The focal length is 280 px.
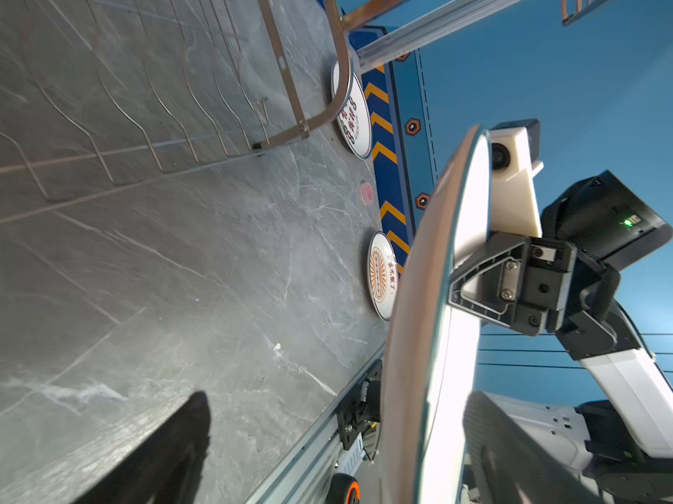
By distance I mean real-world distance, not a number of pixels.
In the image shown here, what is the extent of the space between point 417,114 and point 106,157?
0.738 meters

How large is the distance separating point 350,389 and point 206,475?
0.292 meters

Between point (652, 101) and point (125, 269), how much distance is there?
36.67 inches

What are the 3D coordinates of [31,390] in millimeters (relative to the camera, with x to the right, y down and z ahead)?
(-184, 78, 173)

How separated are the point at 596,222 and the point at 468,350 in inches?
5.73

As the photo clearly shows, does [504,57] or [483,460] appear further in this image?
[504,57]

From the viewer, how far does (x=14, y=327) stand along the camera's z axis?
0.557 ft

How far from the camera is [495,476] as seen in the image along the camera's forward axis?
83 millimetres

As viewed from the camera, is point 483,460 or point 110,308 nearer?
point 483,460

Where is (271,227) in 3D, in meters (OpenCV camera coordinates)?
(-0.087, -0.031, 0.376)

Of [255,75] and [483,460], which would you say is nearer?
[483,460]

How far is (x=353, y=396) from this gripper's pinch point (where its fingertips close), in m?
0.455

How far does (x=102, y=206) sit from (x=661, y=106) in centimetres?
93.7

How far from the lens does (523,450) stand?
0.071 meters

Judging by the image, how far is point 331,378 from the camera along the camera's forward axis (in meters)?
0.465

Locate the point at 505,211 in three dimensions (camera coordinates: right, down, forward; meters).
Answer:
(0.131, -0.030, 0.217)

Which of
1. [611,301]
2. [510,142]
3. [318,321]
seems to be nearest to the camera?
[510,142]

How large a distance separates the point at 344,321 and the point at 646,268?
658 mm

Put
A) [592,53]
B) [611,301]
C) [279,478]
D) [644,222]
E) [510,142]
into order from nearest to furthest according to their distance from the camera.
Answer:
[510,142]
[644,222]
[611,301]
[279,478]
[592,53]

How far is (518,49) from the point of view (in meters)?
0.657

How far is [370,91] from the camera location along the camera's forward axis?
82.4 centimetres

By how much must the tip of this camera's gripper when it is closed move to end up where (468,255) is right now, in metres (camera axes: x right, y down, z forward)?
(0.094, -0.047, 0.107)

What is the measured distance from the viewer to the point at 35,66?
0.189m

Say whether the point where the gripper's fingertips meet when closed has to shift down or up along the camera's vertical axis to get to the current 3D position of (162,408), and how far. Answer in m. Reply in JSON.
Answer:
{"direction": "down", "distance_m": 0.071}

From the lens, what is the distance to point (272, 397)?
1.135 feet

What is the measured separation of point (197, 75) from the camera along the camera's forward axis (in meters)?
0.300

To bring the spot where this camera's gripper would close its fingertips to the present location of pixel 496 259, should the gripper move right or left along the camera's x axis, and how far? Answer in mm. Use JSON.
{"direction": "right", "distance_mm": 114}
